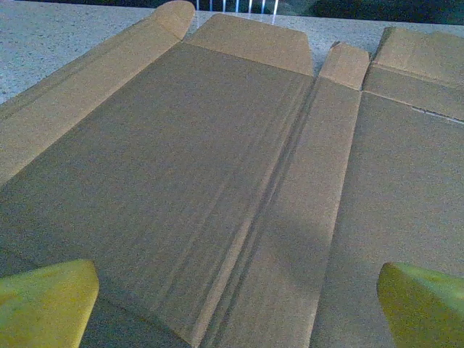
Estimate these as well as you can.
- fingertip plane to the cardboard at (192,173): 12 centimetres
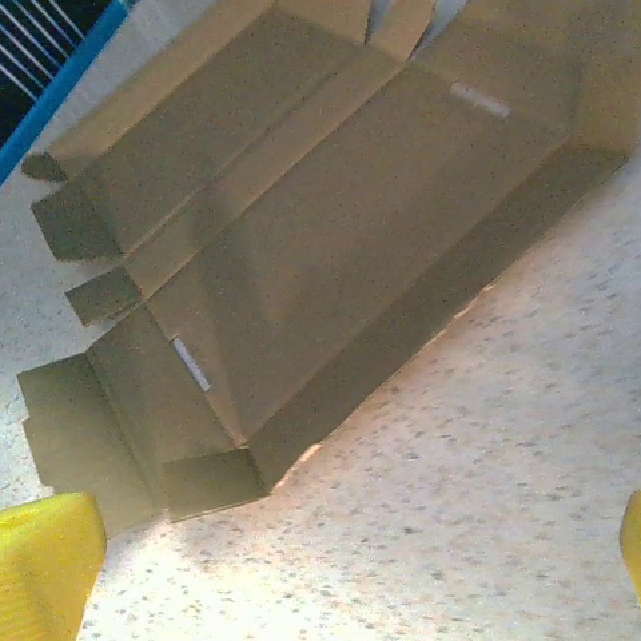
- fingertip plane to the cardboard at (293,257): 28 centimetres
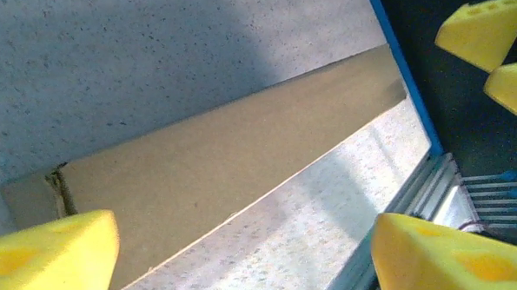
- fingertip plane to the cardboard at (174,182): 4 centimetres
